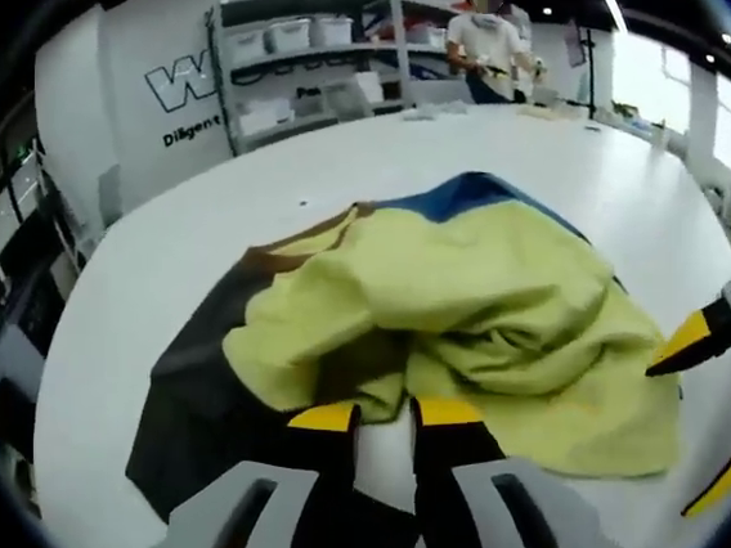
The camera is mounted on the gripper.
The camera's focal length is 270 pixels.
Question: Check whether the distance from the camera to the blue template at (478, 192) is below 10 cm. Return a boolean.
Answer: false

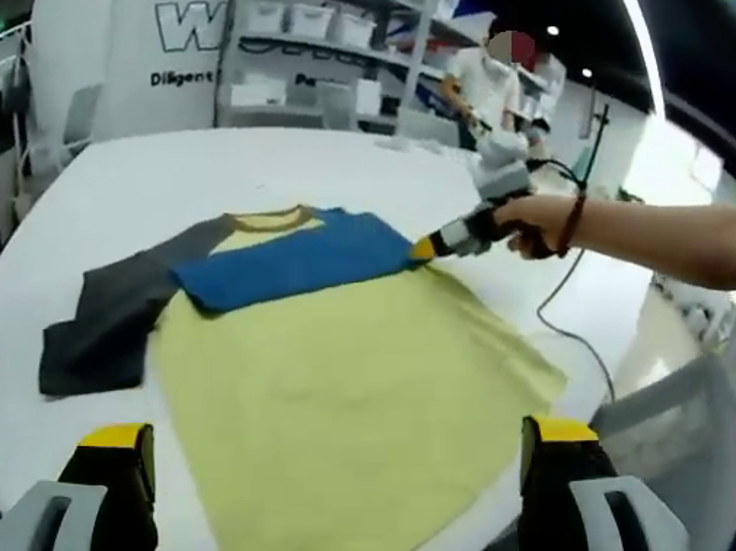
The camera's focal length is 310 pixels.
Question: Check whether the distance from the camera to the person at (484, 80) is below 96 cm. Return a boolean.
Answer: false

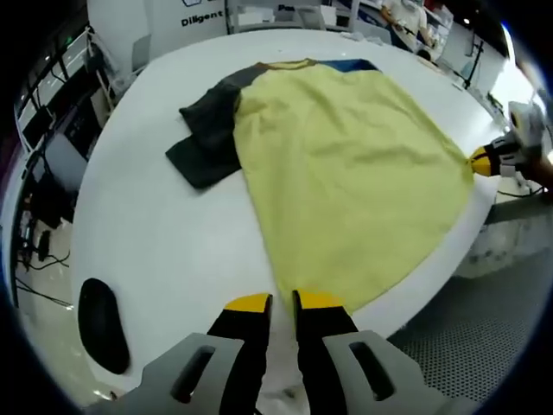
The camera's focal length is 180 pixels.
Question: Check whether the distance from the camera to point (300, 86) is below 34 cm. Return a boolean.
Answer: true

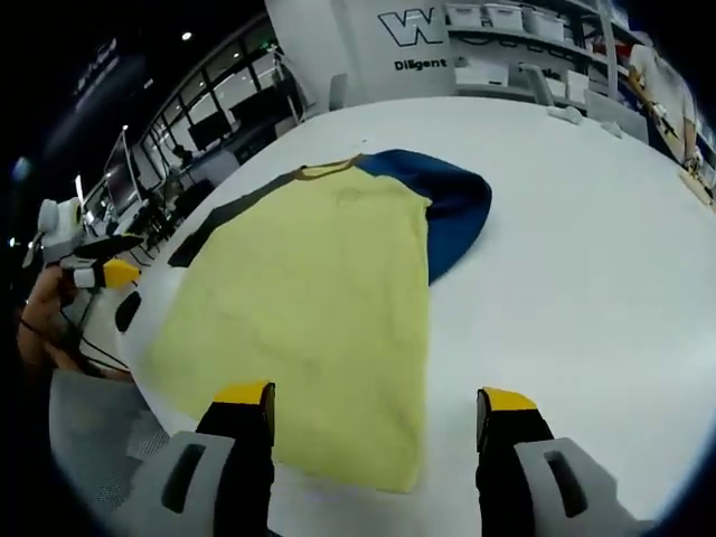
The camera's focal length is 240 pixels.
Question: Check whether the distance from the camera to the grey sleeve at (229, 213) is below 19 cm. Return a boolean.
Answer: false

